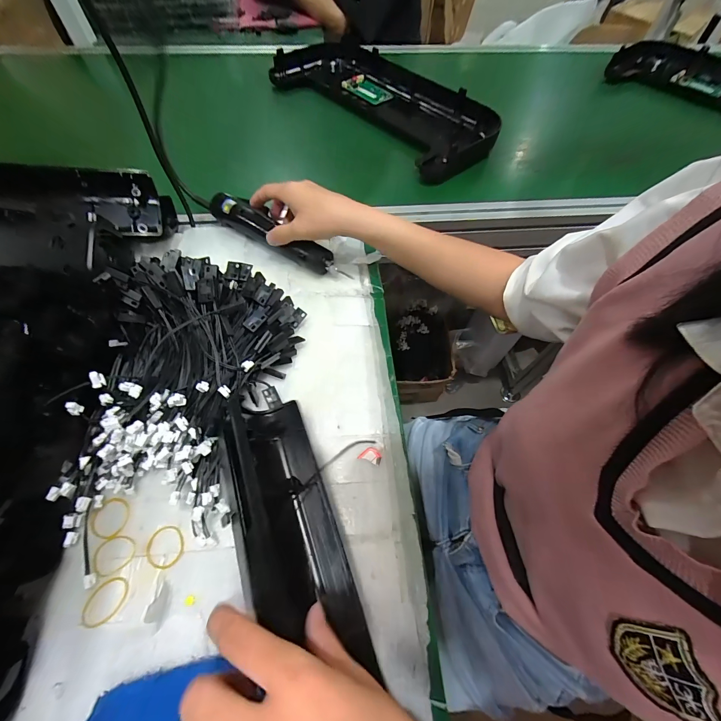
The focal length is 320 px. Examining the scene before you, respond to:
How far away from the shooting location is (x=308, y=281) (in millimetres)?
413

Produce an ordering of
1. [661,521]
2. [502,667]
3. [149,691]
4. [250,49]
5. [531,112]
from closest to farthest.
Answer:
[661,521] → [149,691] → [502,667] → [250,49] → [531,112]

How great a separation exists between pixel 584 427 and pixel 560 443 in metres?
0.02

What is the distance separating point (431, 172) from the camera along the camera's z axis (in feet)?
1.71

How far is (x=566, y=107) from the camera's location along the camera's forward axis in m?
0.93

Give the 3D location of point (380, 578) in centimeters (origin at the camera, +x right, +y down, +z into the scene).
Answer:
(1.7, 17.8, 26.3)

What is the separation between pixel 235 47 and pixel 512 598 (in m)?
1.18

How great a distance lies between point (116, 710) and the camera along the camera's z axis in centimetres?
20.9

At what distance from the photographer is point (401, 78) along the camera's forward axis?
65.3cm

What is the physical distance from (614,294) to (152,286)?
38.2 cm

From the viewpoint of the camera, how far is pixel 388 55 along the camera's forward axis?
787 mm

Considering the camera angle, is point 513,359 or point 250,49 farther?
point 513,359

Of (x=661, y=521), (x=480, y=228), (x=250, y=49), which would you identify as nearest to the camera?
(x=661, y=521)

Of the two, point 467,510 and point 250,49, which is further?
point 250,49

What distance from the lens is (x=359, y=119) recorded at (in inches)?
24.95

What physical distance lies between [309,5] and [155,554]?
1235 mm

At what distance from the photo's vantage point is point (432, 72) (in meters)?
0.83

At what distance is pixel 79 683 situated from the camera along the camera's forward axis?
22.3 centimetres

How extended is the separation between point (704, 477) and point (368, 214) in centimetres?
34.0

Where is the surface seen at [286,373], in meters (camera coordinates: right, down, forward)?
(-0.080, 0.014, 0.348)

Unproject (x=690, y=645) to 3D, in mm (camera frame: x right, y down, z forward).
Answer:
(167, 144, 163)

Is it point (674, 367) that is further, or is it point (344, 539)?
point (344, 539)

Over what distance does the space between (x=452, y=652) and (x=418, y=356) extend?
0.79 m
